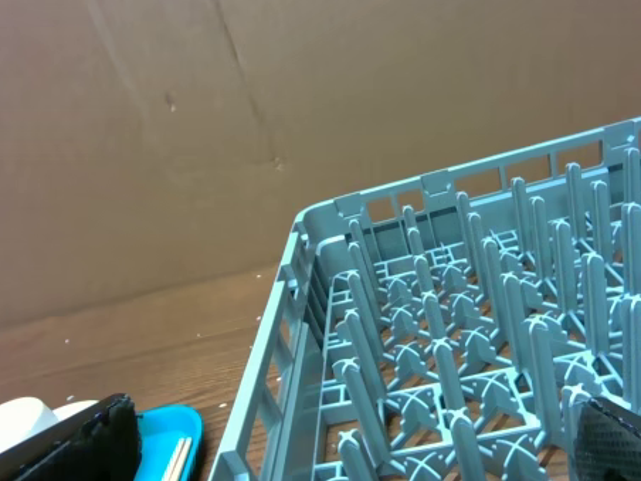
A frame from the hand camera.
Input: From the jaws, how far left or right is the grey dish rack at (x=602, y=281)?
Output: right by 17 cm
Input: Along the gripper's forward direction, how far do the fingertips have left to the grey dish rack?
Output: 21 cm
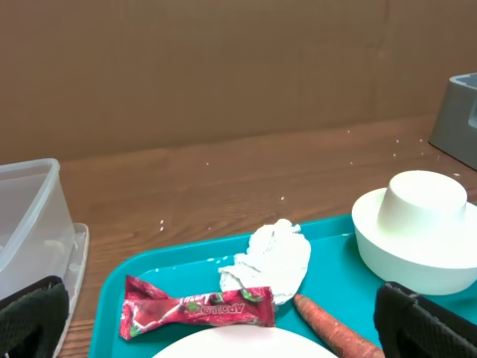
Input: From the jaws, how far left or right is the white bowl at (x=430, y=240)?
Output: right by 17 cm
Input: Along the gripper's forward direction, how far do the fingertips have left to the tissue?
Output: 15 cm
